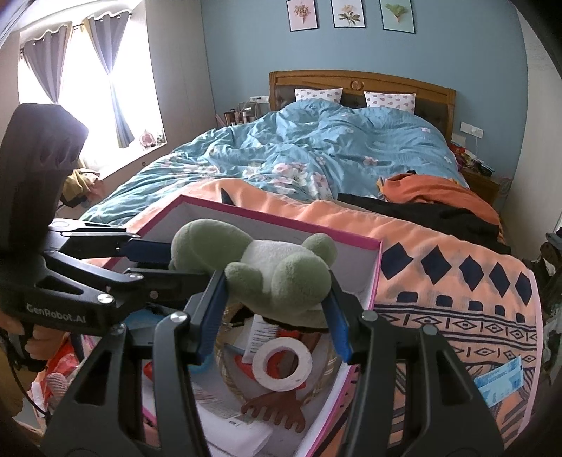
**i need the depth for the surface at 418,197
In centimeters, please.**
56.1 centimeters.

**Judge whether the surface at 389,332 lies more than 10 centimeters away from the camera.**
No.

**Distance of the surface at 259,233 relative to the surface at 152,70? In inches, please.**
99.8 inches.

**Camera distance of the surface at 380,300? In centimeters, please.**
25.7 centimeters.

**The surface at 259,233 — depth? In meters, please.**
0.283 meters.

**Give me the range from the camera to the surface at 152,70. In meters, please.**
1.677 meters.

